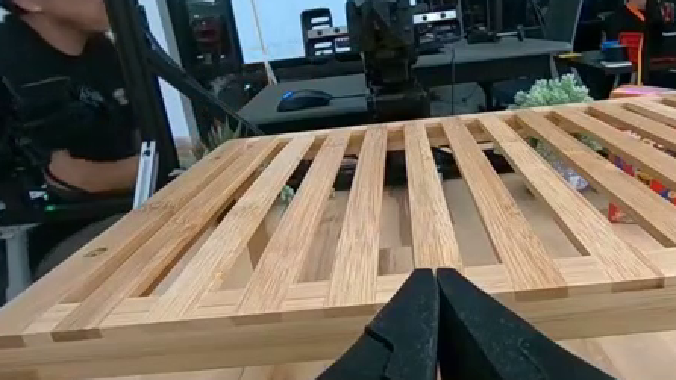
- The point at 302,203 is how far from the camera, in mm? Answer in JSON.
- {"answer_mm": 233}
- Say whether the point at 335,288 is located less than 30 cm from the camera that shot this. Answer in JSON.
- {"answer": true}
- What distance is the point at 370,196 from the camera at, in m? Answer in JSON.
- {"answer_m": 0.229}
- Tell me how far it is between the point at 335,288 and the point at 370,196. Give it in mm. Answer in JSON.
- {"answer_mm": 81}
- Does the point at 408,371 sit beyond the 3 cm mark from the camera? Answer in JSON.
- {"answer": true}
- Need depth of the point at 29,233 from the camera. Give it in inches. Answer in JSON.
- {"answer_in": 34.6}
